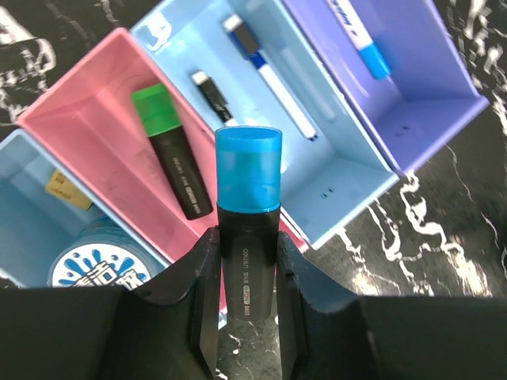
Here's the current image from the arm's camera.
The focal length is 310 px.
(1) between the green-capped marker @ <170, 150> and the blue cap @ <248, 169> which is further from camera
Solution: The green-capped marker
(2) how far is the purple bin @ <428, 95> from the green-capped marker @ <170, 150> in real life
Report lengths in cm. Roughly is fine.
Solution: 20 centimeters
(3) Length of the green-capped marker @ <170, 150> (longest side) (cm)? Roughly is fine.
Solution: 10 centimeters
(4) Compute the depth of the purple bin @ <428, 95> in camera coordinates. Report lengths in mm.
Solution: 238 millimeters
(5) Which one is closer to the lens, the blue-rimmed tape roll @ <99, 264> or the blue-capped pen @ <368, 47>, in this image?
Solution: The blue-rimmed tape roll
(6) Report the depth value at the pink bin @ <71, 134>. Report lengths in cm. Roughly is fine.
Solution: 19 centimeters
